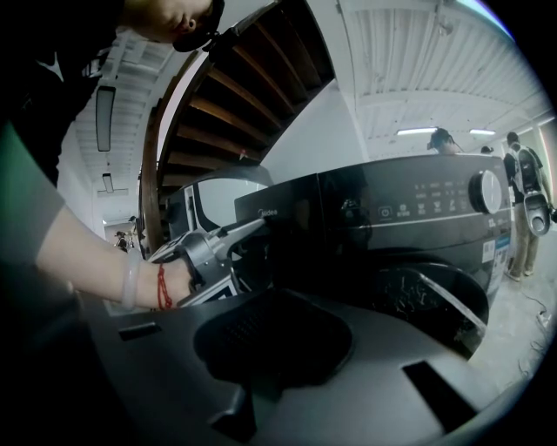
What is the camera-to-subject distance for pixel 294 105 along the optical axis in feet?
4.604

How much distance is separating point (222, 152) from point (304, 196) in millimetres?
1546

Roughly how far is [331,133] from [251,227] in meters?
1.764

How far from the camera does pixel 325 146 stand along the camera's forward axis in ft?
4.723

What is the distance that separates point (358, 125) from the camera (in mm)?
1441

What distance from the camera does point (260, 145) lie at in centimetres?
163.0

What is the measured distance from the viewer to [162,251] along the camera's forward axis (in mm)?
144

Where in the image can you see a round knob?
[487,192]

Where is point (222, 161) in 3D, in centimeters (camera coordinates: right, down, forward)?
(-73.5, -80.7, 149.4)

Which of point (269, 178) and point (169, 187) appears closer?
point (269, 178)

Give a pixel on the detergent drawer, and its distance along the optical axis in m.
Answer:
(282, 214), 0.233 m

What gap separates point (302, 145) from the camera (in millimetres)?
1543

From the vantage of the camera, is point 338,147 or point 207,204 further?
point 338,147

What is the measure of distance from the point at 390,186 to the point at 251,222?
0.728 feet

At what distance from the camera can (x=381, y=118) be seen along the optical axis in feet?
6.255

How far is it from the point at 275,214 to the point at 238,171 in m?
0.443

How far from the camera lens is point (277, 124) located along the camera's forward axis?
1.443m

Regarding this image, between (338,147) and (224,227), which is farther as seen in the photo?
(338,147)

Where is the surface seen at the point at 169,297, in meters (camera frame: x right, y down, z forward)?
(-0.118, 0.077, 0.103)
